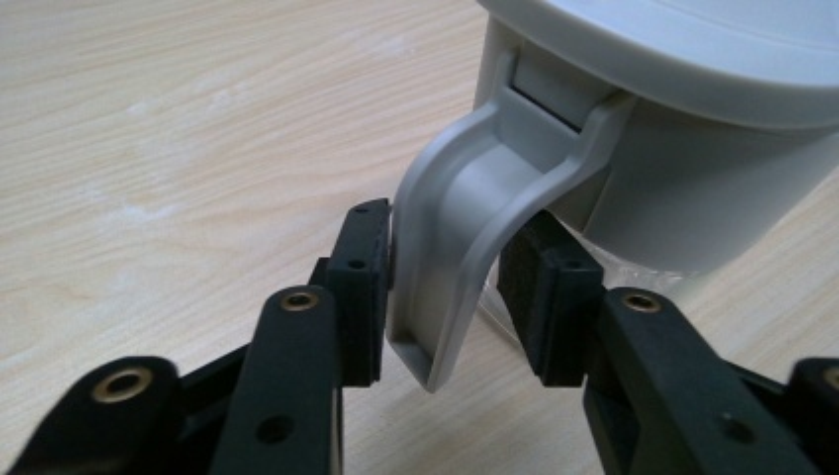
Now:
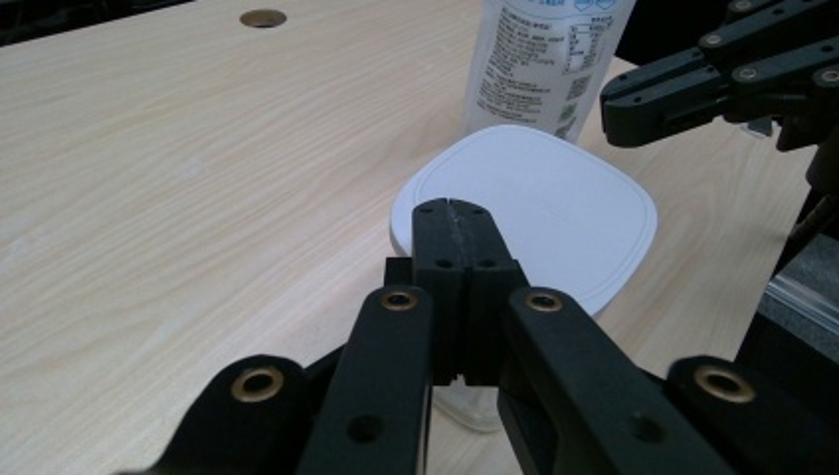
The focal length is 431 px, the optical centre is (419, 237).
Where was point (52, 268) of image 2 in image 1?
[250, 123]
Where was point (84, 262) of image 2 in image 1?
[281, 122]
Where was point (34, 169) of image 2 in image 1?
[239, 30]
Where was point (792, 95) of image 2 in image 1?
out of view
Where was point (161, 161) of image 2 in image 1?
[362, 38]
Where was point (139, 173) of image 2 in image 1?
[339, 46]
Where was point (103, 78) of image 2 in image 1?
out of view
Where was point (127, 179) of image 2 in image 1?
[327, 50]
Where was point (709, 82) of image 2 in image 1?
out of view
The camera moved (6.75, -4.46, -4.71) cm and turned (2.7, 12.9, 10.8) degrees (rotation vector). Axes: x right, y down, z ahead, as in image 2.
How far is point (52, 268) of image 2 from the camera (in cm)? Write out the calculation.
Match in image 1: (250, 123)
Lens distortion: small
Without the rotation = (250, 123) rotated by (-2.7, -12.9, -10.8) degrees = (108, 178)
Disparity in y = 178 - 268 = -90 px
Pixels from centre = 178 - 237 = -59 px
Depth = (focal length * move down - pixels from centre * move ahead) / disparity = (431 * (-4.46) - (-59) * (-4.71)) / (-90) = (-1922.26 - 277.89) / (-90) = -2200.15 / (-90) = 24.4 cm
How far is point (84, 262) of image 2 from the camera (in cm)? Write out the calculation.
Match in image 1: (281, 122)
Lens distortion: small
Without the rotation = (281, 122) rotated by (-2.7, -12.9, -10.8) degrees = (146, 172)
Disparity in y = 172 - 262 = -90 px
Pixels from centre = 172 - 237 = -65 px
Depth = (focal length * move down - pixels from centre * move ahead) / disparity = (431 * (-4.46) - (-65) * (-4.71)) / (-90) = (-1922.26 - 306.15) / (-90) = -2228.41 / (-90) = 24.8 cm
